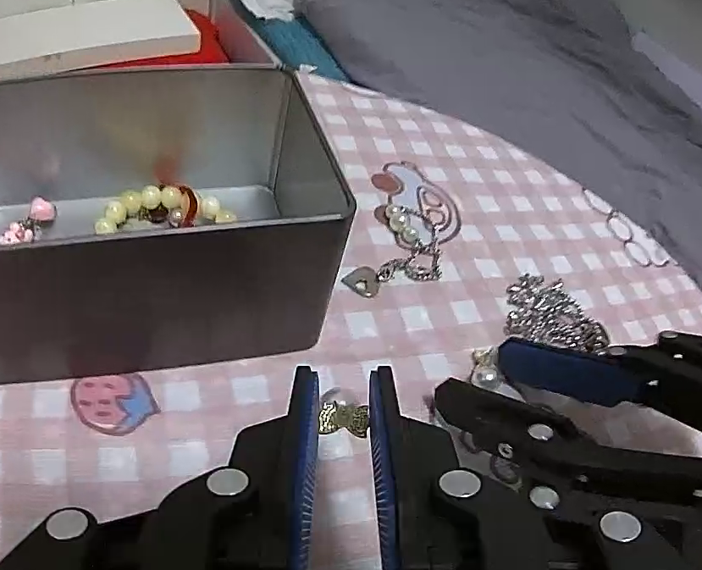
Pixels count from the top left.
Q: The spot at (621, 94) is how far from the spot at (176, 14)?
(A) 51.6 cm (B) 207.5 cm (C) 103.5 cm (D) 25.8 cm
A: C
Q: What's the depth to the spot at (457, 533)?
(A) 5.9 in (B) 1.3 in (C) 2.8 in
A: C
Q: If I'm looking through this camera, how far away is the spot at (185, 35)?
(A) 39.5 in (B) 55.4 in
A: A
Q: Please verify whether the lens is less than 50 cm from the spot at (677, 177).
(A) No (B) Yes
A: A
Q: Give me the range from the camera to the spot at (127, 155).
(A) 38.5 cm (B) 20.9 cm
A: B
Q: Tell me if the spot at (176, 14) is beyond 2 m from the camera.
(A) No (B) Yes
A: A
